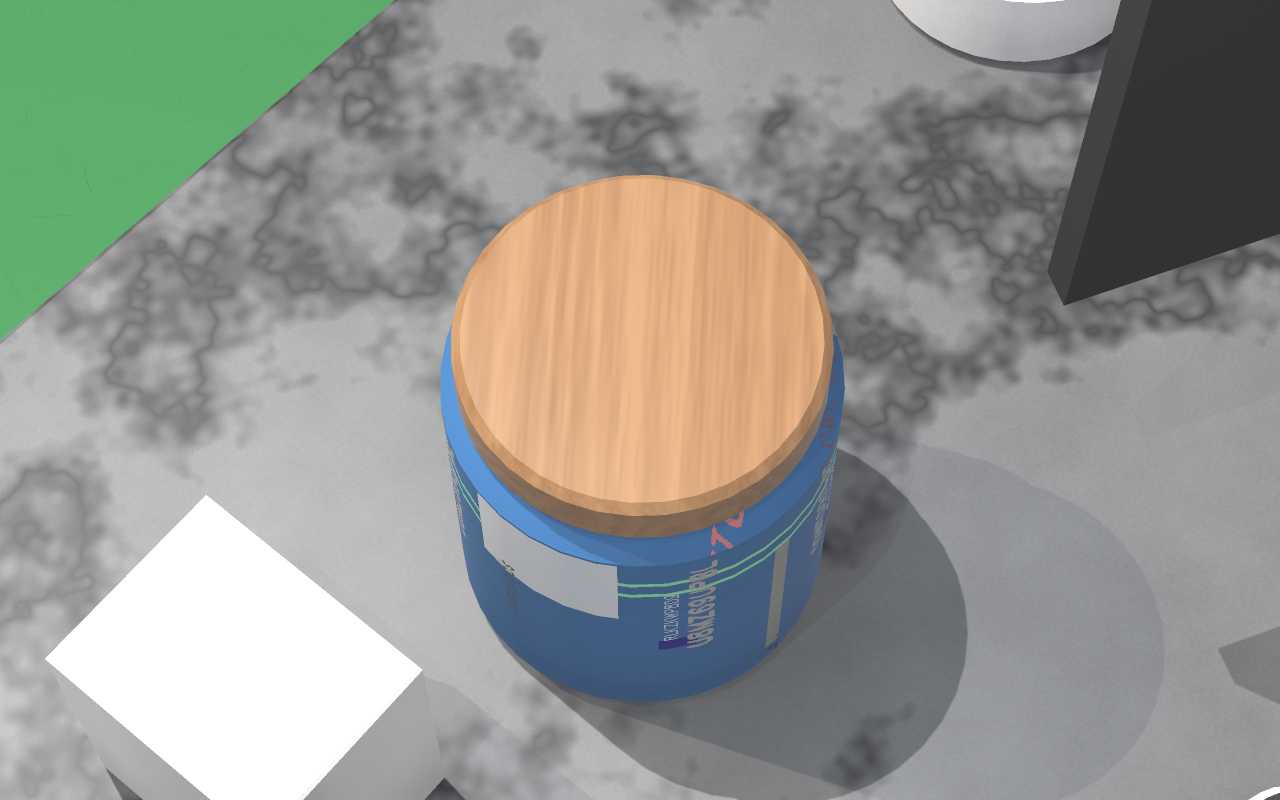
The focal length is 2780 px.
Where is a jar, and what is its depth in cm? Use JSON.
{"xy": [642, 435], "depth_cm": 55.8}
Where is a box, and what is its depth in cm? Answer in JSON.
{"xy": [243, 680], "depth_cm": 57.3}
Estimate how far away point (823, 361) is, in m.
0.565
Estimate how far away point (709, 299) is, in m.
0.571
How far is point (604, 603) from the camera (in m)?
0.587
